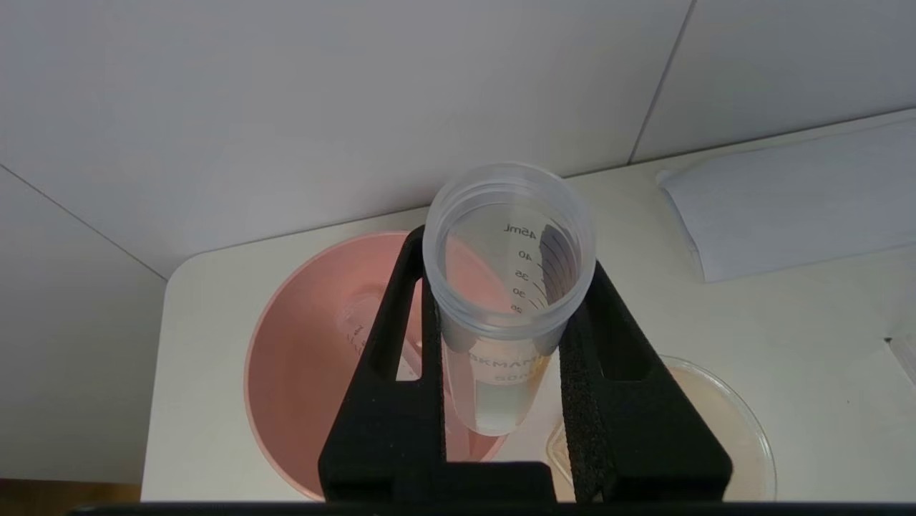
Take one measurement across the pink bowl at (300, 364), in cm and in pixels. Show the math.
Physical size ≈ 12.3 cm
Opposite edges: (272, 465), (343, 242)
Apparent size = √((343 − 272)² + (465 − 242)²) = 234 px
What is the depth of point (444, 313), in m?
0.095
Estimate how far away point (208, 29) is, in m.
0.217
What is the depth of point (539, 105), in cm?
30.5
